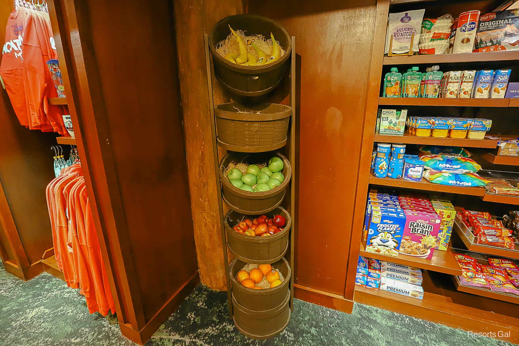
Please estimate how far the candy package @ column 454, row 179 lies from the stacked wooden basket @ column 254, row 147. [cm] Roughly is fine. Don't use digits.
ninety-seven centimetres
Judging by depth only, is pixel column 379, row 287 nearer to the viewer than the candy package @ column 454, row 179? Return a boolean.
false
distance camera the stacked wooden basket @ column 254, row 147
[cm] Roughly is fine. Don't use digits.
one hundred twenty-six centimetres
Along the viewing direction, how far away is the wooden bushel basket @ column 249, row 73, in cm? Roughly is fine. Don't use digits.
one hundred twenty-three centimetres
